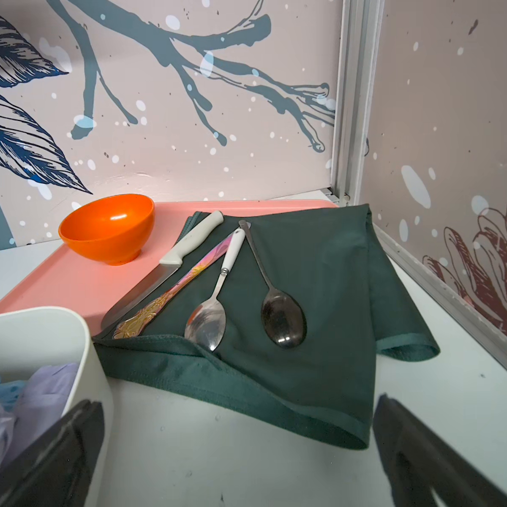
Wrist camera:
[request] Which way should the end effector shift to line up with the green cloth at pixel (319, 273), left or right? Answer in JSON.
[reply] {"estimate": "right"}
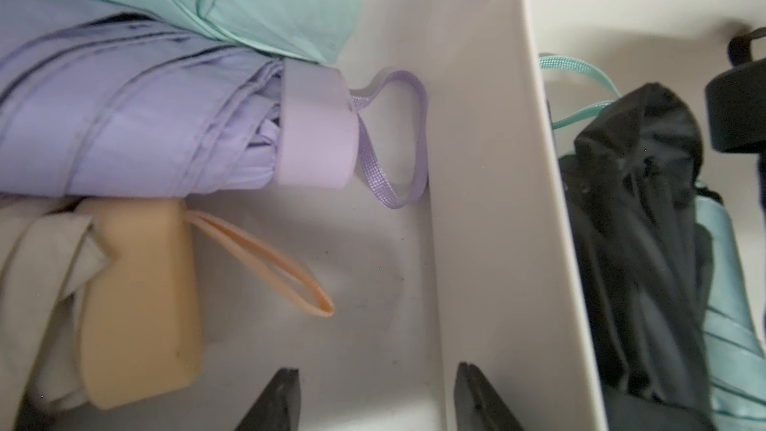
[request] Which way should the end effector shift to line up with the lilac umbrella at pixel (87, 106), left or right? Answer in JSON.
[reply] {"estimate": "left"}
